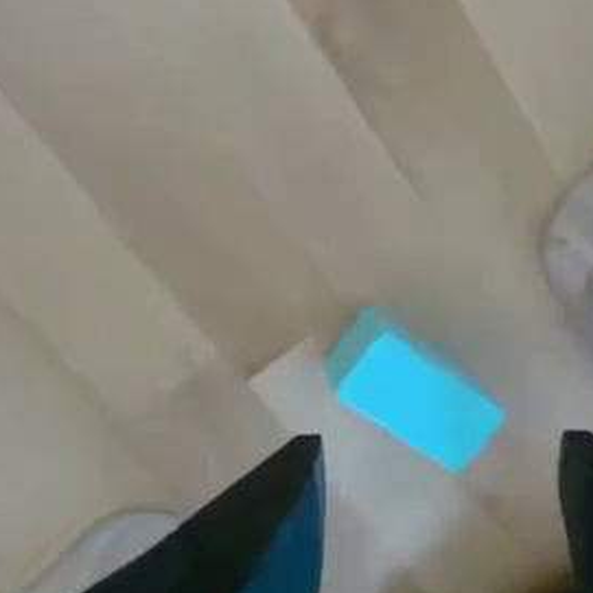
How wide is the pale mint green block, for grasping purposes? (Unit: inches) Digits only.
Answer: 1.3
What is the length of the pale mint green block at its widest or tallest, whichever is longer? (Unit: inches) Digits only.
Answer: 2.7
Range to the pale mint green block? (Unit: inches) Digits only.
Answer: 10.0
